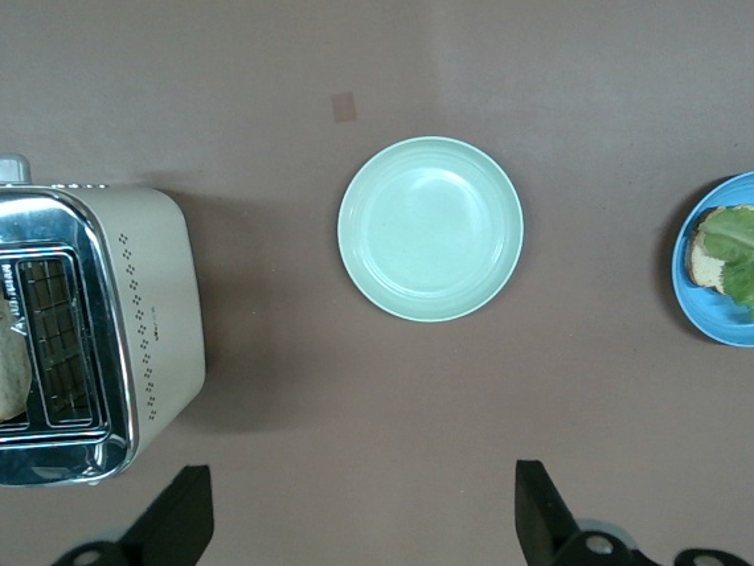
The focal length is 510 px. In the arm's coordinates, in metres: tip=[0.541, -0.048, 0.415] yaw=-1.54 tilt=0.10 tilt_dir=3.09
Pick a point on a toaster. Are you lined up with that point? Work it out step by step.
Toaster: at (144, 314)
Spot straight below the gripper: (393, 263)
Offset right in the picture ≈ -0.215 m
Offset up in the picture ≈ -0.018 m
Picture right, in the arm's axes = (cos(yaw), sin(yaw)) = (cos(-1.54), sin(-1.54)) = (0.031, -1.000)
Picture up, in the arm's axes = (-sin(yaw), cos(yaw)) = (1.000, 0.031)
Move = offset right · picture right + offset up · picture up = -0.215 · (0.031, -1.000) + (-0.018) · (1.000, 0.031) = (-0.025, 0.214) m
Goal = tip + move = (0.541, -0.048) + (-0.025, 0.214) = (0.516, 0.166) m
Distance to move = √((-0.025)² + 0.214²) = 0.215 m
Lined up (within 0.02 m)? 0.215 ≥ 0.02, so no
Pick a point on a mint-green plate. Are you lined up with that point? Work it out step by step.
Mint-green plate: at (429, 226)
Spot straight below the gripper: (393, 263)
Offset right in the picture ≈ 0.041 m
Offset up in the picture ≈ 0.040 m
Picture right, in the arm's axes = (cos(yaw), sin(yaw)) = (cos(-1.54), sin(-1.54)) = (0.031, -1.000)
Picture up, in the arm's axes = (-sin(yaw), cos(yaw)) = (1.000, 0.031)
Move = offset right · picture right + offset up · picture up = 0.041 · (0.031, -1.000) + 0.040 · (1.000, 0.031) = (0.041, -0.040) m
Goal = tip + move = (0.541, -0.048) + (0.041, -0.040) = (0.582, -0.088) m
Distance to move = √(0.041² + (-0.040)²) = 0.057 m
Lined up (within 0.02 m)? 0.057 ≥ 0.02, so no
